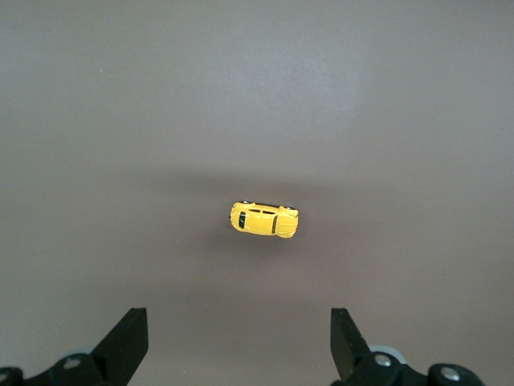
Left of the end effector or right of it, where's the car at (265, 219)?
Right.
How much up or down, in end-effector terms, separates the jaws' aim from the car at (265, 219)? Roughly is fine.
1 millimeter up.
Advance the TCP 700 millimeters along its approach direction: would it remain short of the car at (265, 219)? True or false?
False.
